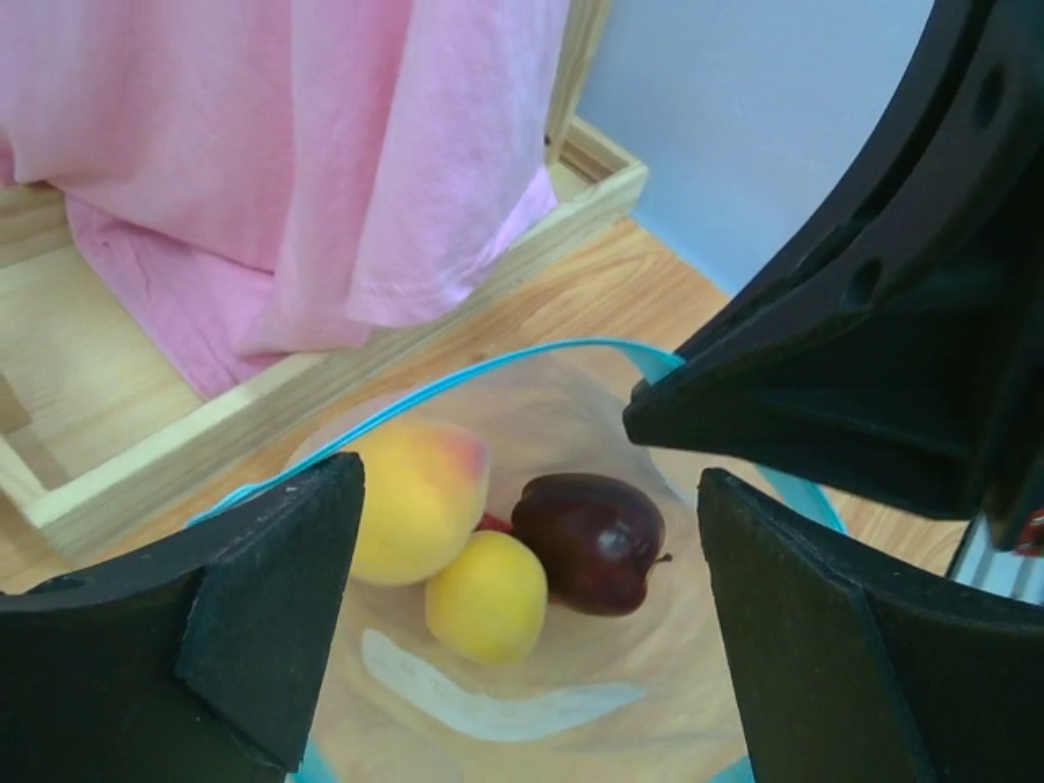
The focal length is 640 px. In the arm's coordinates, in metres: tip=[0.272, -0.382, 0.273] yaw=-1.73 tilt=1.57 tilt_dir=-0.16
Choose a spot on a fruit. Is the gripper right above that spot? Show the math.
Fruit: pixel (486, 599)
Spot straight below the gripper: (415, 726)
Offset right in the image ≈ 0.017 m
Offset up in the image ≈ 0.033 m
Image right, in the arm's axes = (cos(yaw), sin(yaw)) = (cos(-1.73), sin(-1.73)) = (-0.159, -0.987)
Image up, in the arm's axes = (-sin(yaw), cos(yaw)) = (0.987, -0.159)
Move = offset right · image right + offset up · image up = 0.017 · (-0.159, -0.987) + 0.033 · (0.987, -0.159) = (0.030, -0.022) m
New position = tip + move = (0.272, -0.382) + (0.030, -0.022) = (0.302, -0.404) m
Length of the move = √(0.030² + (-0.022)²) = 0.037 m
Lined up (within 0.02 m)? 0.037 ≥ 0.02, so no
